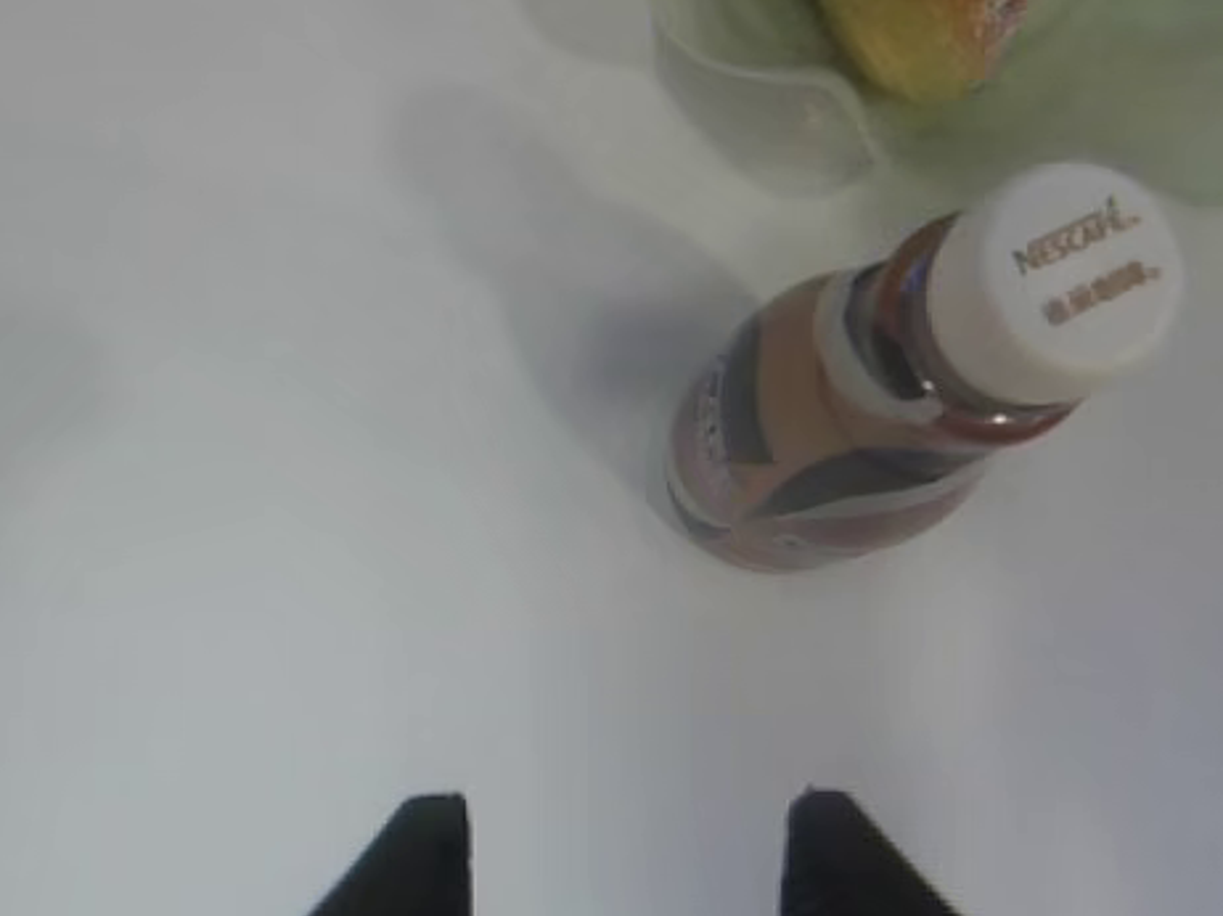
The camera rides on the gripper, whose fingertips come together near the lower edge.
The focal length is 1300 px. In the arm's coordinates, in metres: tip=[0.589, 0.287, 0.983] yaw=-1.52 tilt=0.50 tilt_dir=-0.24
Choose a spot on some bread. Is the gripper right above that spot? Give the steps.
Bread: pixel (925, 19)
Going straight down, the gripper lands at: (481, 762)
Offset right in the image ≈ 0.098 m
Offset up in the image ≈ 0.178 m
Image right, in the arm's axes = (cos(yaw), sin(yaw)) = (cos(-1.52), sin(-1.52)) = (0.051, -0.999)
Image up, in the arm's axes = (-sin(yaw), cos(yaw)) = (0.999, 0.051)
Move = offset right * image right + offset up * image up = 0.098 * (0.051, -0.999) + 0.178 * (0.999, 0.051) = (0.183, -0.089) m
New position = tip + move = (0.589, 0.287) + (0.183, -0.089) = (0.772, 0.198) m
Distance to move = sqrt(0.183^2 + (-0.089)^2) = 0.203 m
Lined up (within 0.02 m)? 0.203 >= 0.02, so no
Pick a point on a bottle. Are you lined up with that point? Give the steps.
Bottle: pixel (853, 414)
Going straight down, the gripper lands at: (481, 762)
Offset right in the image ≈ 0.055 m
Offset up in the image ≈ 0.066 m
Image right, in the arm's axes = (cos(yaw), sin(yaw)) = (cos(-1.52), sin(-1.52)) = (0.051, -0.999)
Image up, in the arm's axes = (-sin(yaw), cos(yaw)) = (0.999, 0.051)
Move = offset right * image right + offset up * image up = 0.055 * (0.051, -0.999) + 0.066 * (0.999, 0.051) = (0.069, -0.052) m
New position = tip + move = (0.589, 0.287) + (0.069, -0.052) = (0.658, 0.235) m
Distance to move = sqrt(0.069^2 + (-0.052)^2) = 0.086 m
Lined up (within 0.02 m)? 0.086 >= 0.02, so no
